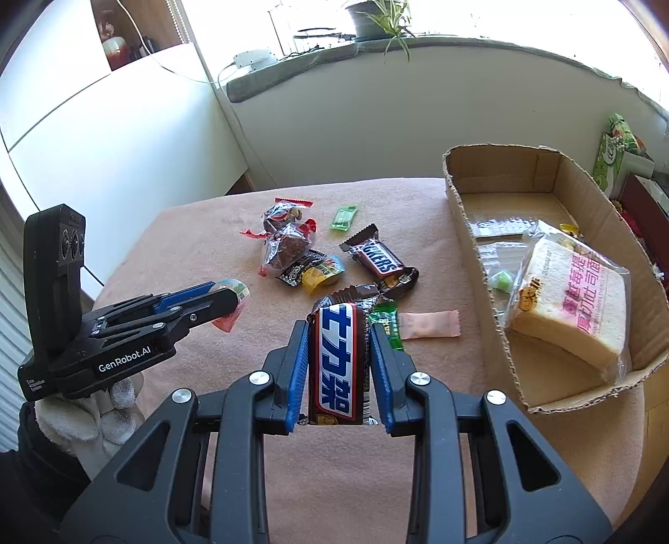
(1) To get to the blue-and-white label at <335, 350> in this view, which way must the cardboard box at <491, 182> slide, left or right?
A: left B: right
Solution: A
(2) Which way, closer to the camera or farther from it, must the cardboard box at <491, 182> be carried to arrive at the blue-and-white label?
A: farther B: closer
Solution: B
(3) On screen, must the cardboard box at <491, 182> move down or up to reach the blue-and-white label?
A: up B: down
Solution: B
